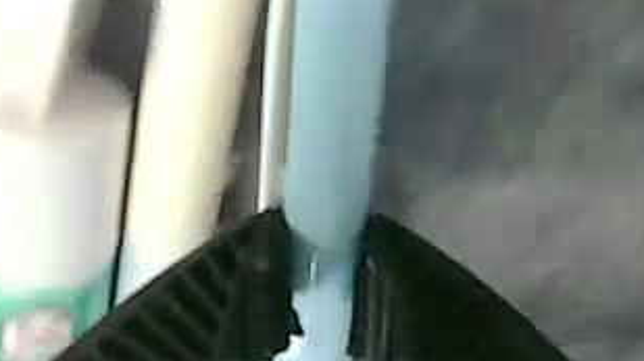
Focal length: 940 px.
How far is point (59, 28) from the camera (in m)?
0.109
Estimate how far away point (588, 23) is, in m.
0.120
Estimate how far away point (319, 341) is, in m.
0.130
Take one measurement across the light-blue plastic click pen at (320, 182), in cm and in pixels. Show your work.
Actual size ≈ 1.5 cm
Edge pixels: (260, 175), (370, 189)
Size in pixels = √((370 − 260)² + (189 − 175)²) = 111 px
